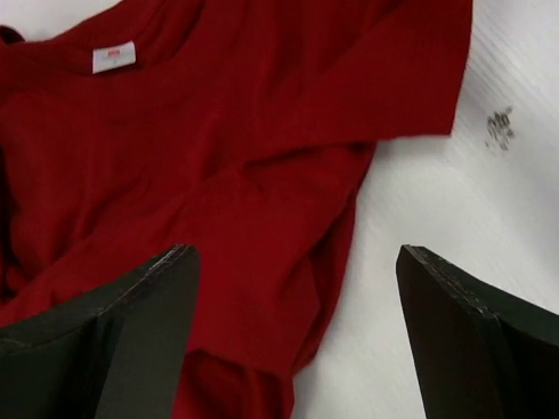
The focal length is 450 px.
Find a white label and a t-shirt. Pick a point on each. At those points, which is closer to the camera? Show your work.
White label: pixel (119, 56), depth ≈ 28.0 cm
T-shirt: pixel (285, 57), depth ≈ 24.4 cm
Compare the depths: 24.4 < 28.0
Closer to the camera: t-shirt
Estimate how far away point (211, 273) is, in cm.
24.0
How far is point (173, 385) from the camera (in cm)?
12.3
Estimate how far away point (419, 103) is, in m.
0.208
